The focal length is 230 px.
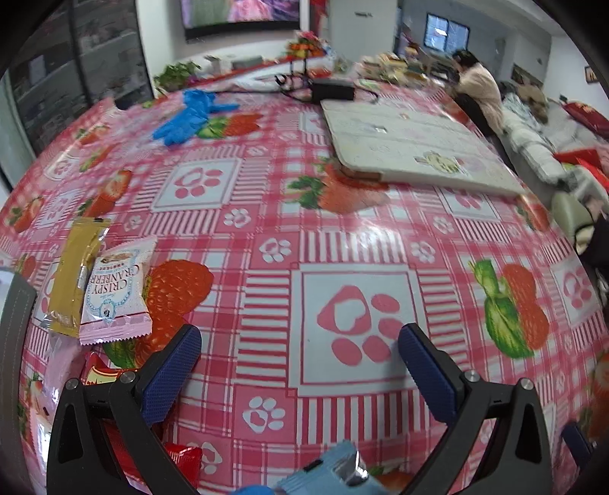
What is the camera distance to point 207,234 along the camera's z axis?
15.0cm

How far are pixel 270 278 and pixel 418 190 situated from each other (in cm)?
14.7

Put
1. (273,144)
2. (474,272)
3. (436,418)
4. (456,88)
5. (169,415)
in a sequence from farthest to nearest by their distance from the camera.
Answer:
(456,88)
(273,144)
(474,272)
(169,415)
(436,418)

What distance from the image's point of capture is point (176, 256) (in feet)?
0.46

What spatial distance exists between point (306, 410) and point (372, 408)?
0.104 ft

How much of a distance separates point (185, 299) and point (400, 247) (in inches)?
5.37

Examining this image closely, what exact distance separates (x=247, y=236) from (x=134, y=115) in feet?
1.63

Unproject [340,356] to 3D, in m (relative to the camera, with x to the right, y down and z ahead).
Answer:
(0.020, 0.047, 0.106)

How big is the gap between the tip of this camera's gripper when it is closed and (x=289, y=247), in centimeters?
4.4

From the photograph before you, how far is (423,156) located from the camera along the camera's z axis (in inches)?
7.55

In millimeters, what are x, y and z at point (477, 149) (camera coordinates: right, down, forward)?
(239, -149, 221)

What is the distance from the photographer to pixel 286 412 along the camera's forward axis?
0.09 meters

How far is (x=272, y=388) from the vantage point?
0.10 metres

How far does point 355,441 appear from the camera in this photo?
82 mm

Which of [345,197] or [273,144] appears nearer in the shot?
[345,197]

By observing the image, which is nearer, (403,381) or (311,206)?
(403,381)

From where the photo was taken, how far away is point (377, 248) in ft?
0.47

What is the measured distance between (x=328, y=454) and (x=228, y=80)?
2310 mm

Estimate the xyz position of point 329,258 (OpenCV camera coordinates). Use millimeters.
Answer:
(17, -1, 138)

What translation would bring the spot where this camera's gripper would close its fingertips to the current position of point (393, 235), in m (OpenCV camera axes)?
(0.063, -0.051, 0.018)

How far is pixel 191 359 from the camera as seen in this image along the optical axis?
0.312 feet

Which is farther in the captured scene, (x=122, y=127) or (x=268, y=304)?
(x=122, y=127)

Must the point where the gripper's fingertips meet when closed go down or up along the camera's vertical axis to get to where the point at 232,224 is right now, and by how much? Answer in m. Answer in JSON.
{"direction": "up", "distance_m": 0.059}

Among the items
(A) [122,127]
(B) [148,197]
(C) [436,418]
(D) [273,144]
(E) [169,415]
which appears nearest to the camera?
(C) [436,418]

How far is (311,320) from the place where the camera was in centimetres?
11.7

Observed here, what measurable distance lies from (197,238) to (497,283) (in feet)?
0.71

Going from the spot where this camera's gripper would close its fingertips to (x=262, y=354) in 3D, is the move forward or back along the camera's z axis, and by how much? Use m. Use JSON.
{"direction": "back", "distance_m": 0.024}
